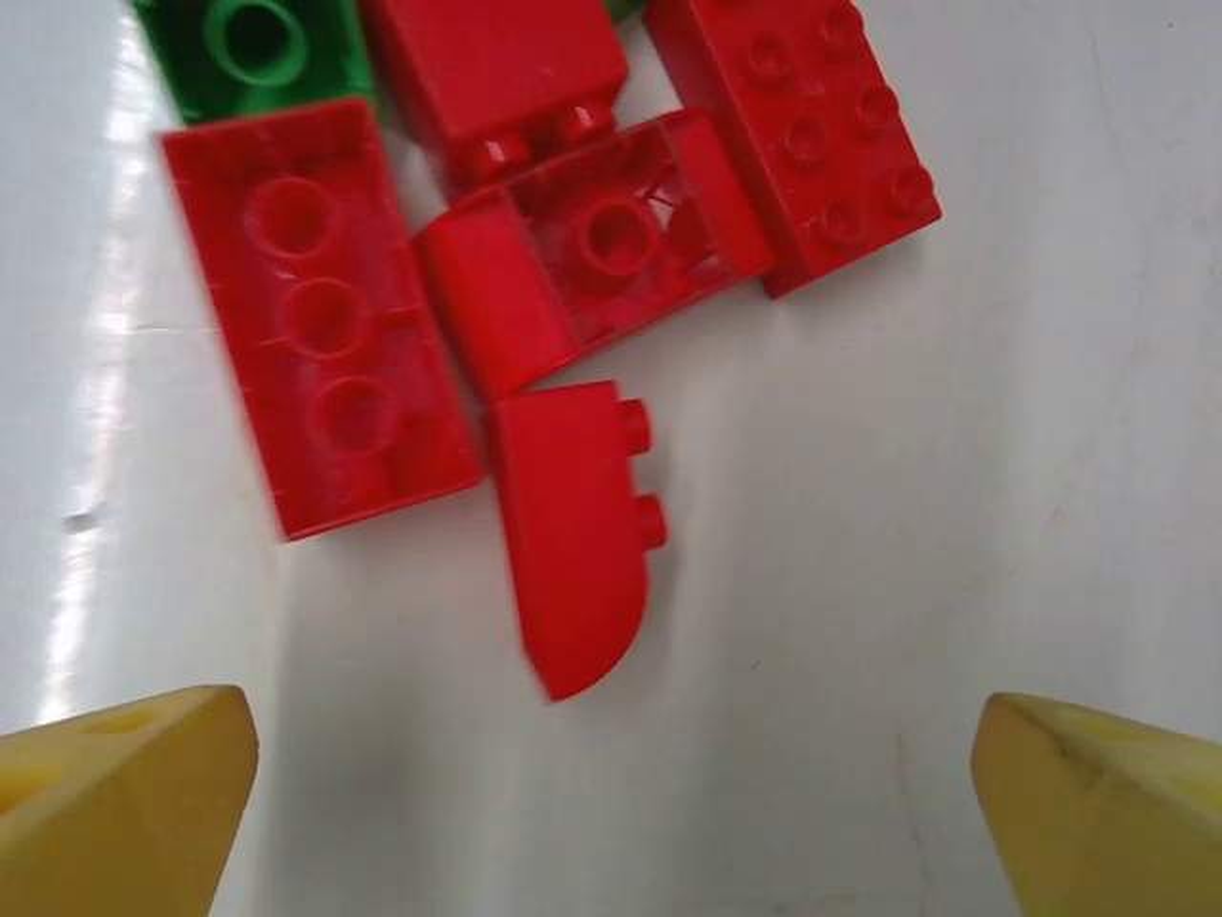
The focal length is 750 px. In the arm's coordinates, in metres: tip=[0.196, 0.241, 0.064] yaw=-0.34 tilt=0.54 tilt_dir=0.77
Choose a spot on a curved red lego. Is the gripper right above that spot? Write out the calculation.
Curved red lego: pixel (573, 553)
Going straight down, the gripper lands at: (579, 679)
Gap right in the image ~ -0.002 m
Gap up in the image ~ 0.020 m
Image right, in the arm's axes = (cos(yaw), sin(yaw)) = (cos(-0.34), sin(-0.34)) = (0.943, -0.333)
Image up, in the arm's axes = (-sin(yaw), cos(yaw)) = (0.333, 0.943)
Move = gap right * image right + gap up * image up = -0.002 * (0.943, -0.333) + 0.020 * (0.333, 0.943) = (0.005, 0.020) m
New position = tip + move = (0.196, 0.241) + (0.005, 0.020) = (0.201, 0.261) m
Distance to move = sqrt(0.005**2 + 0.020**2) = 0.021 m
Lined up (within 0.02 m)? 0.021 >= 0.02, so no
